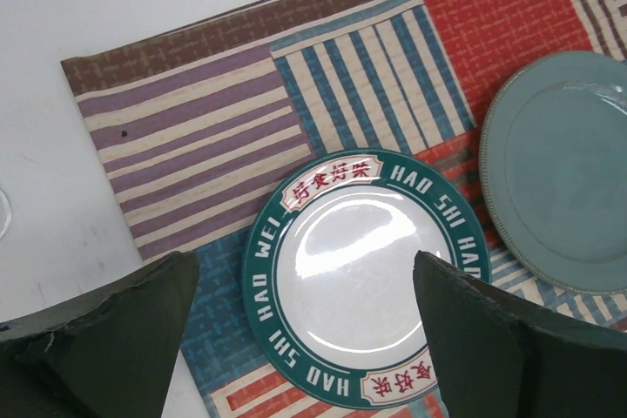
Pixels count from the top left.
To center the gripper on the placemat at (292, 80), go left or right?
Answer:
left
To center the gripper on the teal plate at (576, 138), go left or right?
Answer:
right
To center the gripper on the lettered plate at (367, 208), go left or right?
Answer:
right
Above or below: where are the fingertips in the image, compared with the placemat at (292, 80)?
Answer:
below
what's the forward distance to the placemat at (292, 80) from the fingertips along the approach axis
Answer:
roughly 21.0 centimeters
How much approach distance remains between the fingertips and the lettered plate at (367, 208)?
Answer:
roughly 12.2 centimeters
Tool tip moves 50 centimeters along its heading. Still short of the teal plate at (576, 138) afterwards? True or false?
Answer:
false
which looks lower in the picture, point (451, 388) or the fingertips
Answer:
point (451, 388)
